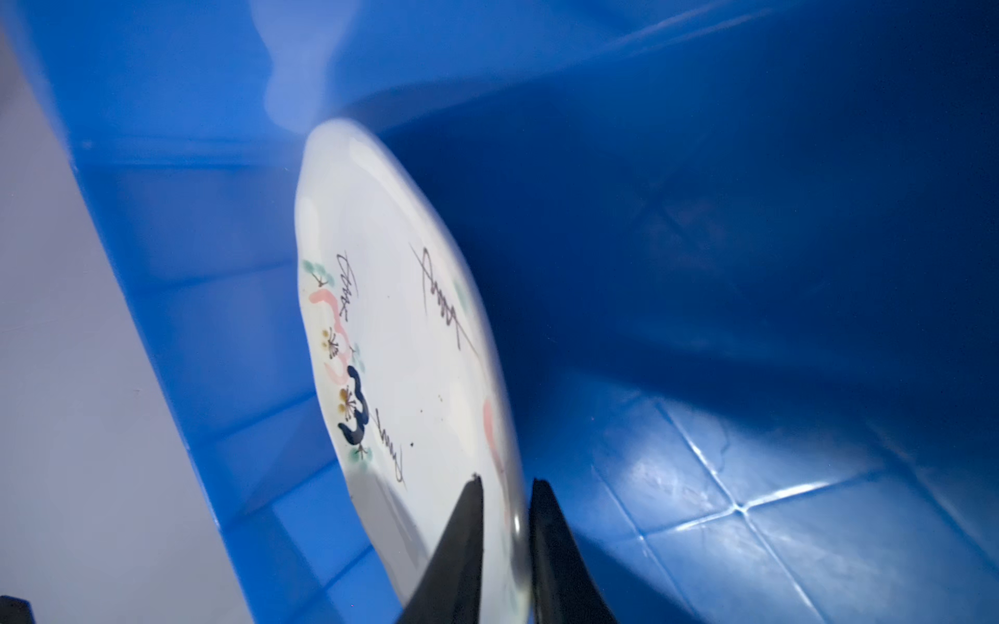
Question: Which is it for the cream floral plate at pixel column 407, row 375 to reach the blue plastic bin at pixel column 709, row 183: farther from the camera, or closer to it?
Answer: closer

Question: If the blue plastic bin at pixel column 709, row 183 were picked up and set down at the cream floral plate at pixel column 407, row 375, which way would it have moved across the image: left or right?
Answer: left

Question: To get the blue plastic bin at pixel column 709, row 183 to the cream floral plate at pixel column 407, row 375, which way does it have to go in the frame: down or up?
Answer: down

